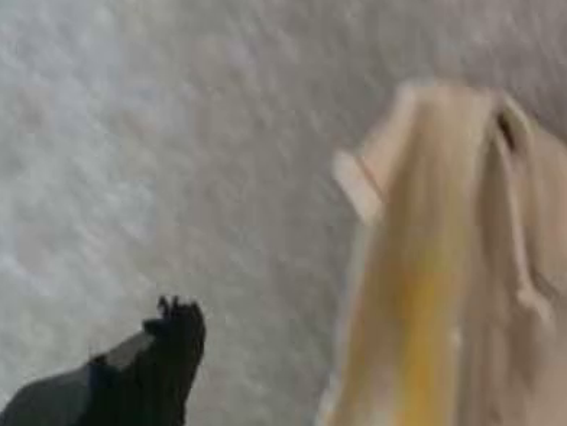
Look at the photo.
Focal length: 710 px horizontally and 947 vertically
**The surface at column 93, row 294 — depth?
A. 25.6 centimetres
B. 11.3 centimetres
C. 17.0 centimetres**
A

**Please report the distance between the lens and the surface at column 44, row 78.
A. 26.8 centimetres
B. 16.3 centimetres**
A

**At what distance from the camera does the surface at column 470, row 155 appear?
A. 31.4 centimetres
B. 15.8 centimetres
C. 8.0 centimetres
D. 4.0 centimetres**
B

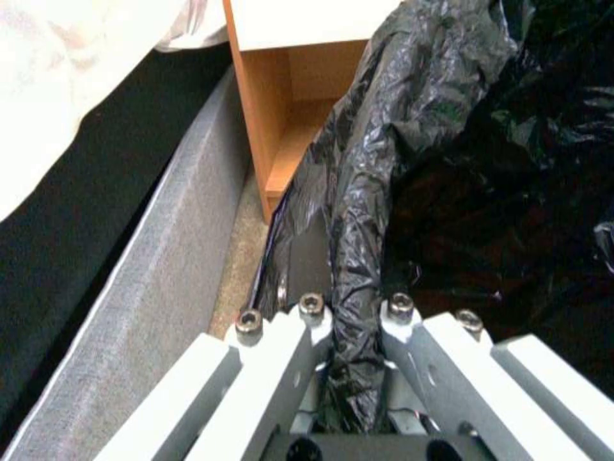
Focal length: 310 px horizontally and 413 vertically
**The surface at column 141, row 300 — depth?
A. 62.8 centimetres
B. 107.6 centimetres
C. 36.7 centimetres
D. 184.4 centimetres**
C

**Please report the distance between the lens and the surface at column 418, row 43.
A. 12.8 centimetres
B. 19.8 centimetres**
A

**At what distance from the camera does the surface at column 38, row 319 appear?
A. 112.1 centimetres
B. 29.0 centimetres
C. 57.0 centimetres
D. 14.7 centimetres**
B

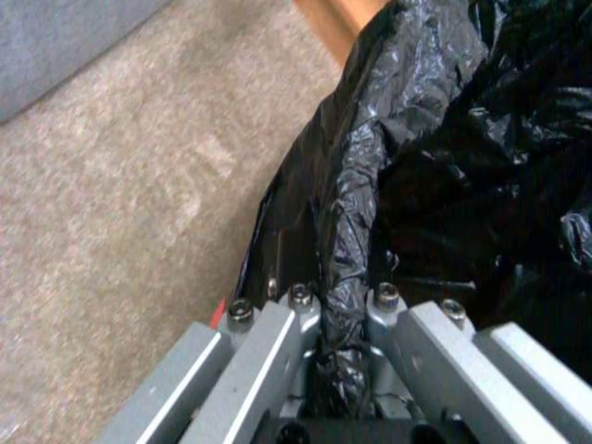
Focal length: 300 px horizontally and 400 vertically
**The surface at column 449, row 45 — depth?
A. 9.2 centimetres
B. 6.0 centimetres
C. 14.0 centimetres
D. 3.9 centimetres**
C

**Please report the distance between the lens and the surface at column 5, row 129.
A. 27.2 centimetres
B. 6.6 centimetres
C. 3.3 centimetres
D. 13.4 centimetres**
A

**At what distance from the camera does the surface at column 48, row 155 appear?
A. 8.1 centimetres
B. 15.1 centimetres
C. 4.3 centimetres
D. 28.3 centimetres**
D

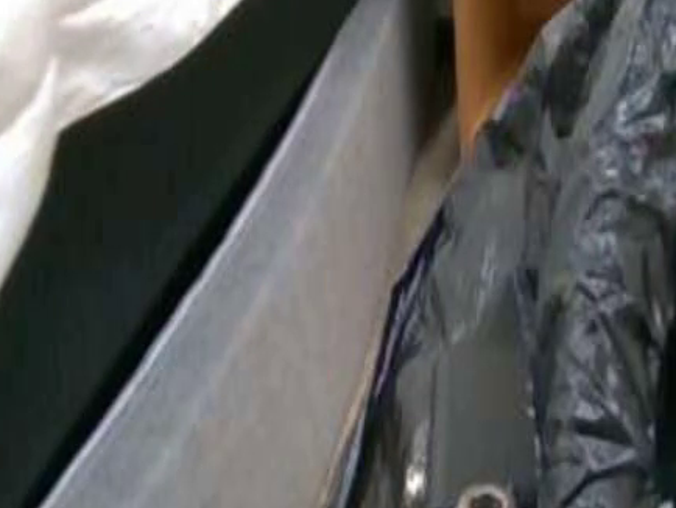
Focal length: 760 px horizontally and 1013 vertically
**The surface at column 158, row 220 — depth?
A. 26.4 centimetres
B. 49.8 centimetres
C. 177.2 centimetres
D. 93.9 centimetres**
B

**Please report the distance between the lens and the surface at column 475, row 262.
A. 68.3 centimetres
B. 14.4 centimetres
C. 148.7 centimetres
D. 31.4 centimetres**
B

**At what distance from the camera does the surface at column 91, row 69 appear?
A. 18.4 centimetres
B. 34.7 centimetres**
B

